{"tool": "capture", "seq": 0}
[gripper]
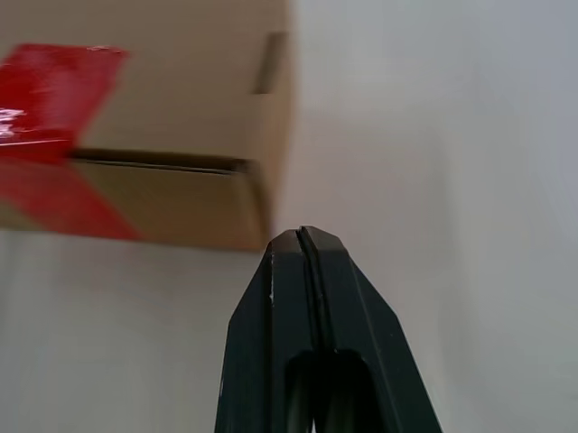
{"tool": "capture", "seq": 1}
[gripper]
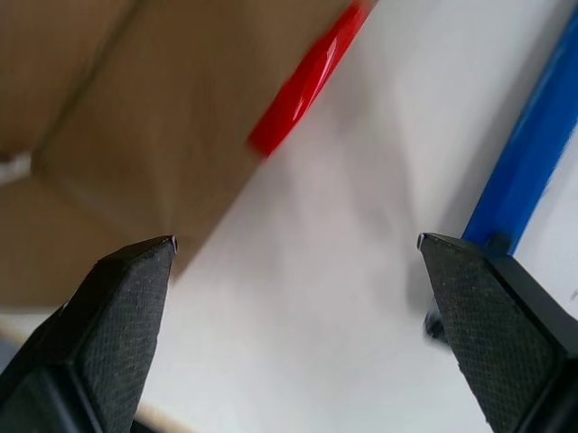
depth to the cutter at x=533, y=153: 4.1 in.
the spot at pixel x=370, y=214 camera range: 4.4 in.
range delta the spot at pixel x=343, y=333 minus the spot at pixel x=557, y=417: 2.2 in.
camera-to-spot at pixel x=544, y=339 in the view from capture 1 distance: 2.3 in.
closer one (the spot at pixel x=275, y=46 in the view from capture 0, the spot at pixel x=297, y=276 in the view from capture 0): The spot at pixel x=297, y=276 in the view from capture 0.
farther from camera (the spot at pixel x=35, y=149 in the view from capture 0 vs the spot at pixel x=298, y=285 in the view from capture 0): The spot at pixel x=35, y=149 in the view from capture 0.
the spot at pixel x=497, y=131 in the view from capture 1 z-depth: 4.1 in.
